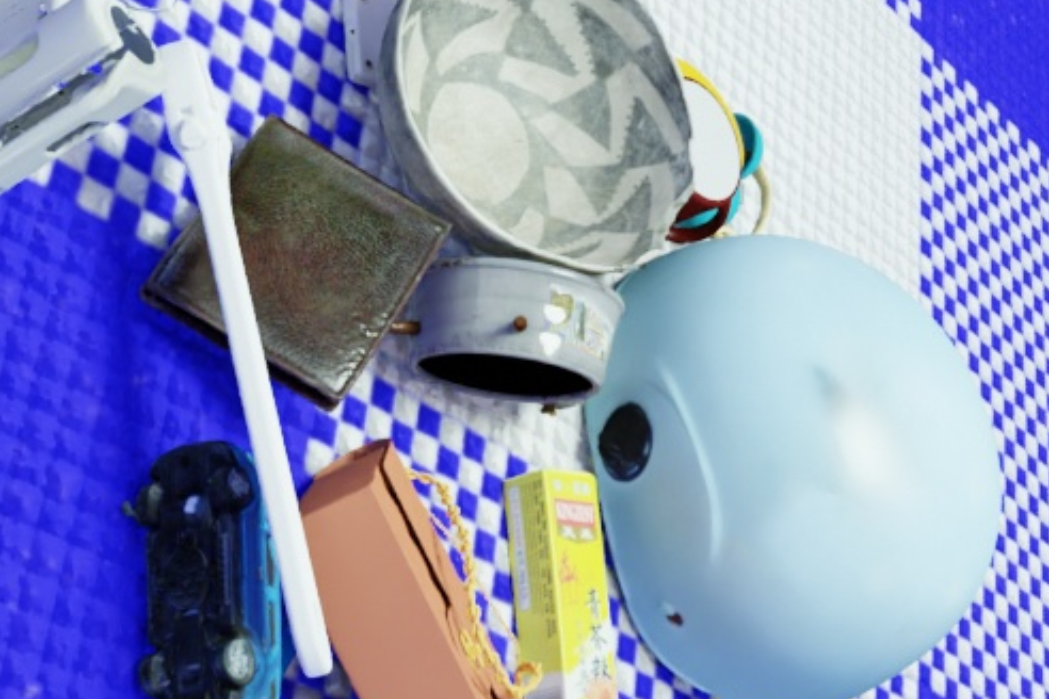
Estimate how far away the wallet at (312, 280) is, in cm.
85.5
